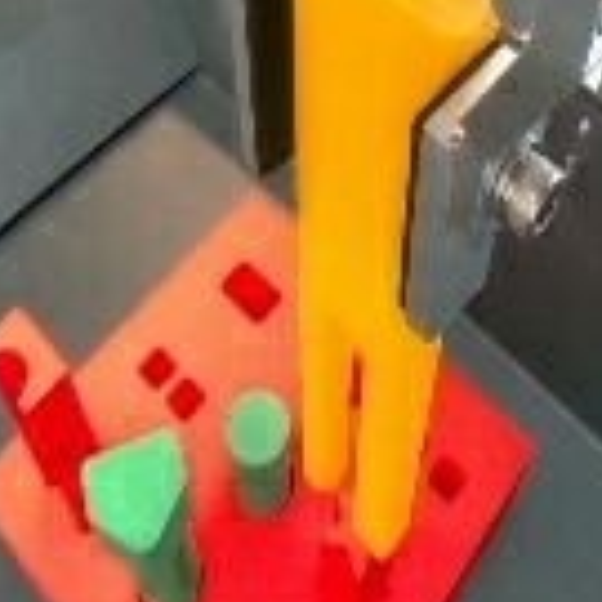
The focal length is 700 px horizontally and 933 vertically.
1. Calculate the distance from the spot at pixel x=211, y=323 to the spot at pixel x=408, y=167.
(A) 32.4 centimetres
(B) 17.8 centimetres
A
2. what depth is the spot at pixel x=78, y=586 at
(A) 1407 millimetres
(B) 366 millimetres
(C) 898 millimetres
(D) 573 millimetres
B
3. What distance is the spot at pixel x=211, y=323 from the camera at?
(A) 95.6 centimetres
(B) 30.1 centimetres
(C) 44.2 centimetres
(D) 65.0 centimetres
C
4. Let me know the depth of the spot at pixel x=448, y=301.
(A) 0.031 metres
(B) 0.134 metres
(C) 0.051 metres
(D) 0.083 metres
B
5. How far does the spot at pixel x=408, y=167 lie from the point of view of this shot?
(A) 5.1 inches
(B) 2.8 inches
A
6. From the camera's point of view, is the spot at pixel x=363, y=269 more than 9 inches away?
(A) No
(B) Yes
A
